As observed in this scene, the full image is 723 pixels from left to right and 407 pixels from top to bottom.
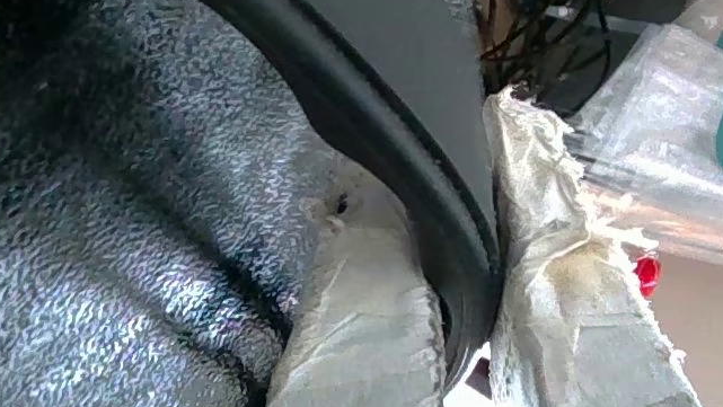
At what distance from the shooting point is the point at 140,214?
17.5 cm

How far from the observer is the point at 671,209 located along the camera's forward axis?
47.9cm

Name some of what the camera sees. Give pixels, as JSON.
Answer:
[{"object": "case", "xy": [2, 147]}]

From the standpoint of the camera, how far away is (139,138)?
0.17 m

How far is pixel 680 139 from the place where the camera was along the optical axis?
483 millimetres
